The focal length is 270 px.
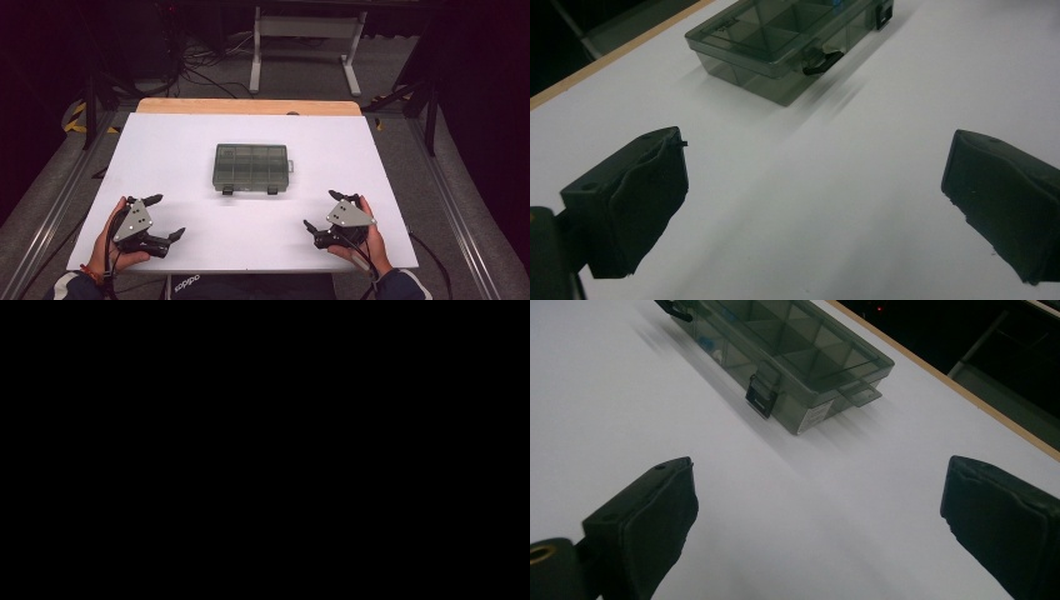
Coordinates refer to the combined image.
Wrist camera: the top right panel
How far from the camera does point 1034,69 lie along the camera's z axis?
0.707 feet

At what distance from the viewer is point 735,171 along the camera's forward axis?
207 millimetres

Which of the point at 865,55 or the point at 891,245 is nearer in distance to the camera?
the point at 891,245

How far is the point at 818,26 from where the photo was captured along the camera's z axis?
232 millimetres

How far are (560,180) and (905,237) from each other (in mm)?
285

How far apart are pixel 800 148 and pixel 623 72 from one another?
0.29 m

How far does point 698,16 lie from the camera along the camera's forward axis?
1.401ft

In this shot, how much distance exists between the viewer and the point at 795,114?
235mm

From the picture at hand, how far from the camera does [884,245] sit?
151 mm

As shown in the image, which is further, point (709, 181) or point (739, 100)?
point (739, 100)

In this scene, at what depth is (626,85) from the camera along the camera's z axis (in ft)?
1.08

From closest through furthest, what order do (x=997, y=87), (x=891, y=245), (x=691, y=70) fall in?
1. (x=891, y=245)
2. (x=997, y=87)
3. (x=691, y=70)

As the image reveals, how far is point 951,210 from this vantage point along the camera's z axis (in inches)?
6.15

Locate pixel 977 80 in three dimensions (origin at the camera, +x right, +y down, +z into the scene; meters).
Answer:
(0.149, -0.057, 0.219)

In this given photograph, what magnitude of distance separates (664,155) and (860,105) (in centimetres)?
17.8

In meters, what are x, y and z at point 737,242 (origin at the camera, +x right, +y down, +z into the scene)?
(-0.036, 0.058, 0.169)

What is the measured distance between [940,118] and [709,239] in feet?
0.61
